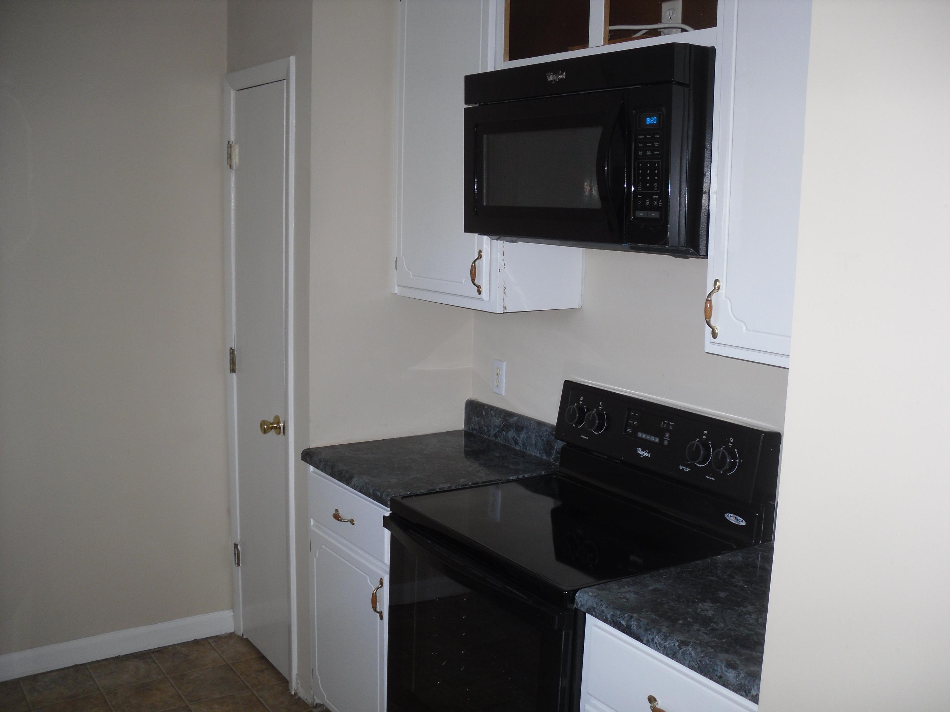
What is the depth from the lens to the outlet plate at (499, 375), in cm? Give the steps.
Edges: (499, 359), (498, 394)
True size across the line of sight ≈ 11.6 cm
Size in pixels = √((499 − 498)² + (394 − 359)²) = 35 px
Focal length ≈ 960 px
Distance = focal length × true size ÷ size in pixels = 960 × 11.6 ÷ 35 = 318.2 cm
